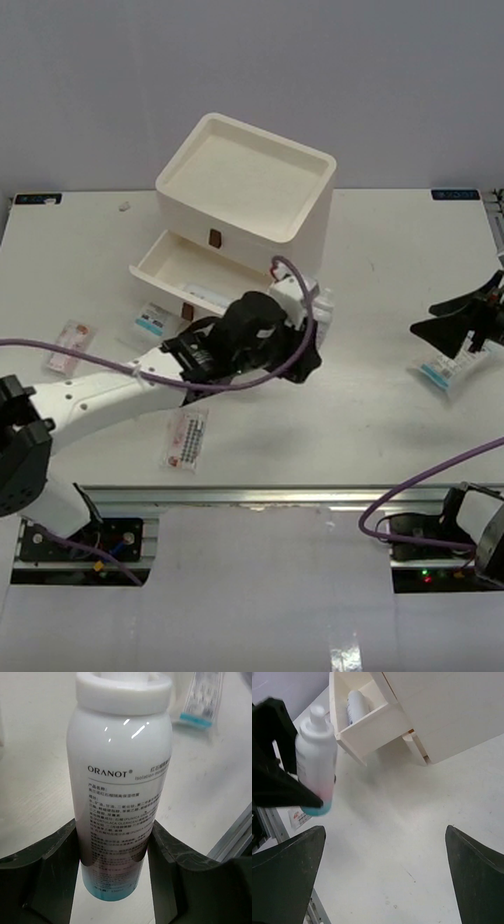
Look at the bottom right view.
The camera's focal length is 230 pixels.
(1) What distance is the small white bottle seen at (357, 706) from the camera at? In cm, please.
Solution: 43.1
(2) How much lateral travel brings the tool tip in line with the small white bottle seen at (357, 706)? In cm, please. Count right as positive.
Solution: -6.7
